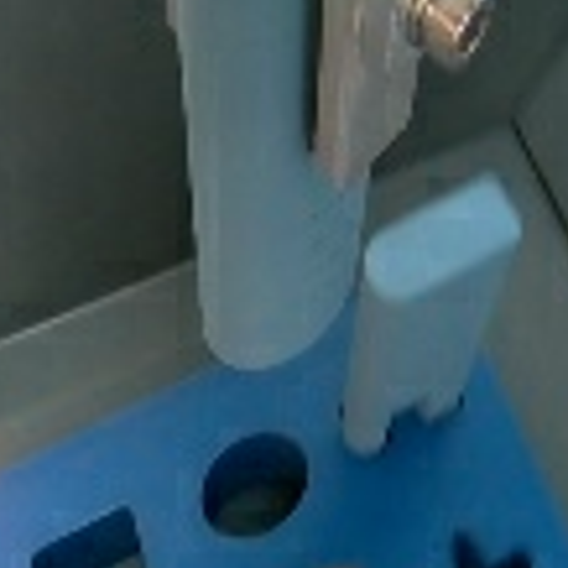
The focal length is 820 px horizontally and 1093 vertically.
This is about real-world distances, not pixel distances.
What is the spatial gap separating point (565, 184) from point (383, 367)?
0.205 meters

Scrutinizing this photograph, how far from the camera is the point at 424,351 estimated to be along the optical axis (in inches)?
11.62

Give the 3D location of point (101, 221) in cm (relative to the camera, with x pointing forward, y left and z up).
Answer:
(40.0, 9.1, 2.3)

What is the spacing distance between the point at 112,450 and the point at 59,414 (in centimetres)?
6.8

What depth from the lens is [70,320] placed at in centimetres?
41.9

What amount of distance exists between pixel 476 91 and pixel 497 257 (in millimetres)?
193

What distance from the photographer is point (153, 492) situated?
33.7cm

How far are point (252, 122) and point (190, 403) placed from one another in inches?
8.61

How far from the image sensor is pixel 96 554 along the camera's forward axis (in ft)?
1.159

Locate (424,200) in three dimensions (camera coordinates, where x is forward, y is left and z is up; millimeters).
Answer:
(454, -78, 35)

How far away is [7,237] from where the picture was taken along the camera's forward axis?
38.3 centimetres

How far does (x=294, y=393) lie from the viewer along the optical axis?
35.5cm

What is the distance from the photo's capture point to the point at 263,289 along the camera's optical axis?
17.8cm

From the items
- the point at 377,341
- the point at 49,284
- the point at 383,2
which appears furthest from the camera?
the point at 49,284

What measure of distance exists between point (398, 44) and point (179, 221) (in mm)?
302

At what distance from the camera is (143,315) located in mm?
421

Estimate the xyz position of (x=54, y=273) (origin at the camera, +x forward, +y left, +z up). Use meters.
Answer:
(0.405, 0.116, 0.004)

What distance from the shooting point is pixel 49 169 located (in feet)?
1.223

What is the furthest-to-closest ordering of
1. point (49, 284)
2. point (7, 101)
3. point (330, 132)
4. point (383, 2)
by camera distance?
point (49, 284), point (7, 101), point (330, 132), point (383, 2)

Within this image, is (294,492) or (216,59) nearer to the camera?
(216,59)

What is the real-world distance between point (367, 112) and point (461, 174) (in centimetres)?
33.7

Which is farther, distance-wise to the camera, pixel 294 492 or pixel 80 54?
pixel 294 492
